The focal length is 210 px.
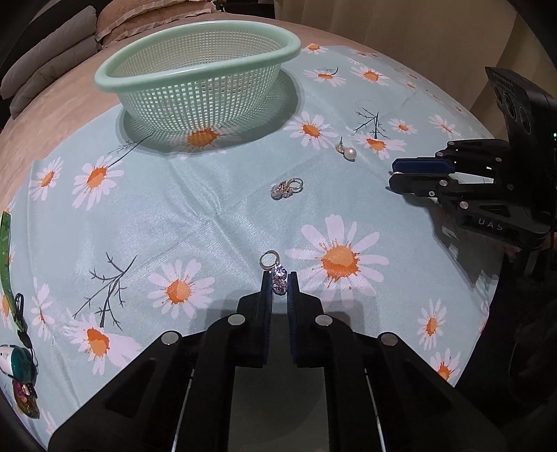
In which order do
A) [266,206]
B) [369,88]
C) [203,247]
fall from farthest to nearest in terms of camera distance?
1. [369,88]
2. [266,206]
3. [203,247]

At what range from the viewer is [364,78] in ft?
0.87

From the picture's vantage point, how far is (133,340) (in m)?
0.09

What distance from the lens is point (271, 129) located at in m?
0.18

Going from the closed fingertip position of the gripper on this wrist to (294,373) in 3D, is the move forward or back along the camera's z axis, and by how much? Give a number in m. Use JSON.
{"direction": "back", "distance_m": 0.034}

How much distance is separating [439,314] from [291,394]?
12.0cm

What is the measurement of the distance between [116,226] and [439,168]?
0.26 m

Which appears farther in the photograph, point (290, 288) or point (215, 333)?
point (290, 288)

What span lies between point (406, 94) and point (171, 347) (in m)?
0.42

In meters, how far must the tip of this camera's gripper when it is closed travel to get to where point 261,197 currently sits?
0.06

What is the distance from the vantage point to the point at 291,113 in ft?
0.65

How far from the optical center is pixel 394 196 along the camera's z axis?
163 millimetres

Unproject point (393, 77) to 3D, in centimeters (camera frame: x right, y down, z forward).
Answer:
(22.3, -28.7, 29.4)

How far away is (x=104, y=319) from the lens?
9.3 cm

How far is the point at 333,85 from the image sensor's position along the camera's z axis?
235 mm

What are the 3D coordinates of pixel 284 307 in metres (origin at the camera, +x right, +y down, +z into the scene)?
(0.004, 0.046, 0.115)

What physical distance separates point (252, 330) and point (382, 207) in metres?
0.13

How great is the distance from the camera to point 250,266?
124 mm

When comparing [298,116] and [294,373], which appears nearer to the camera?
[294,373]

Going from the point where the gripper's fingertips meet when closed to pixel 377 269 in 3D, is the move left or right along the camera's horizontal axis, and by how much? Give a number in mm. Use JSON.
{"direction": "right", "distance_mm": 66}

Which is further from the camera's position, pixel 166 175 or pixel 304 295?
pixel 166 175

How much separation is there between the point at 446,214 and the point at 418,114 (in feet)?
0.62

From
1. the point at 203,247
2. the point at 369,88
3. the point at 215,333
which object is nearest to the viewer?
the point at 215,333

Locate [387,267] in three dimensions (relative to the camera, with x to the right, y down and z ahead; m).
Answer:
(0.075, 0.028, 0.130)

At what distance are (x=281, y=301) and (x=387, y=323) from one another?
70 mm

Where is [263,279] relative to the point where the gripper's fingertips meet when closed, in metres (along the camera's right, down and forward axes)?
(-0.007, -0.006, -0.017)

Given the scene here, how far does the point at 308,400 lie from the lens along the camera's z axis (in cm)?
8.9
